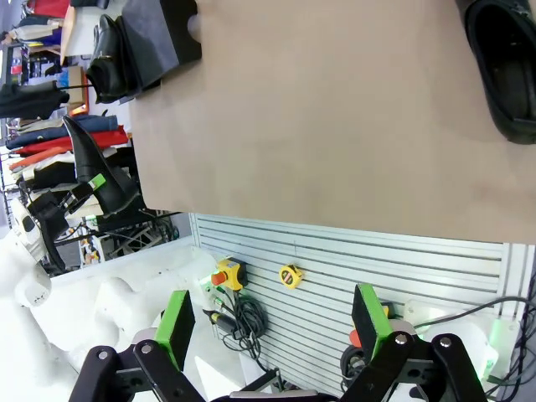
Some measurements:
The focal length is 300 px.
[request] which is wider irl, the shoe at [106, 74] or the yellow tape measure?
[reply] shoe
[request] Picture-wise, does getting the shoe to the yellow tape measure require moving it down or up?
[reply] down
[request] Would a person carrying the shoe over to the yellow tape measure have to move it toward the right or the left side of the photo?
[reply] right
